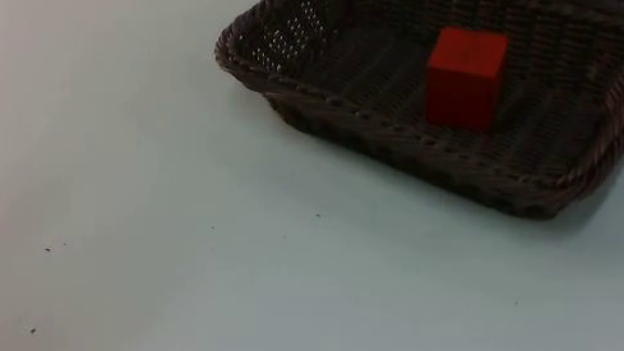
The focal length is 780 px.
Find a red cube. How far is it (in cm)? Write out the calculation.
Location: (467, 77)
Opposite edges: (456, 128), (472, 30)
Size in the image = √((472 − 456)² + (128 − 30)²) = 99 px
True size ≈ 7.0 cm
Distance from the camera = focal length × true size ÷ size in the image = 780 × 7.0 ÷ 99 = 55.2 cm
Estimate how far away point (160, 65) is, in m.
0.653
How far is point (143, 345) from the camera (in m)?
0.469
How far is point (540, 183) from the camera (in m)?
0.463
